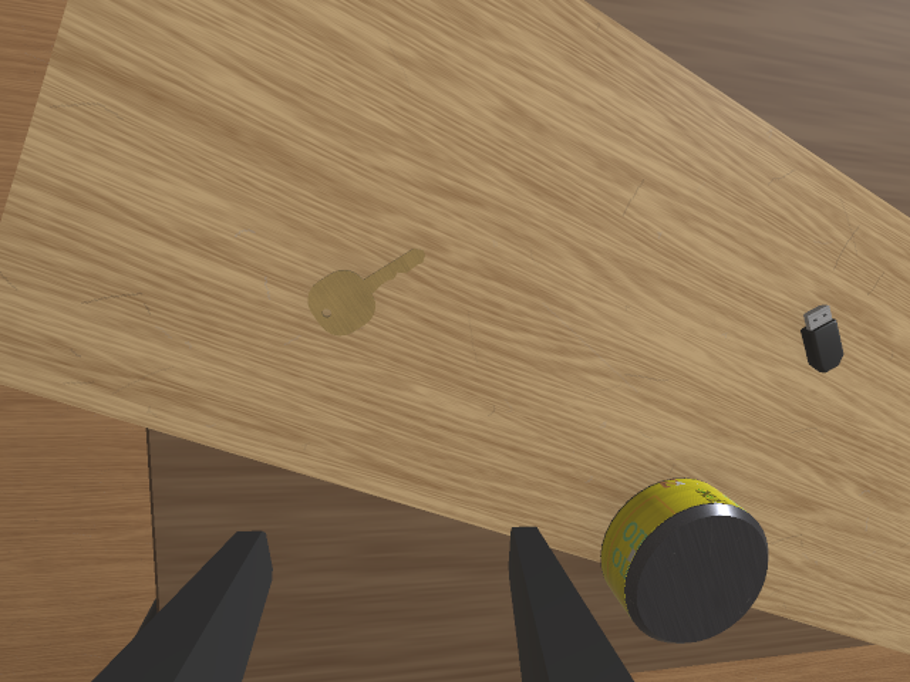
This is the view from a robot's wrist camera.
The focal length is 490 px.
To center the key on the tool axis, the gripper moves 1.1 inches to the left and 0.3 inches up.
To center the can on the tool axis, the gripper moves 5.2 inches to the right and 5.0 inches down.
To center pixel (475, 130) on the tool axis, the gripper moves 1.0 inches to the right and 2.9 inches up.
To center pixel (582, 239) on the tool axis, the gripper moves 3.1 inches to the right and 1.0 inches up.
The approach-axis offset between the TCP and the key is 5.5 inches.
Along where the gripper points, the separation between its tips and pixel (475, 130) is 6.4 inches.
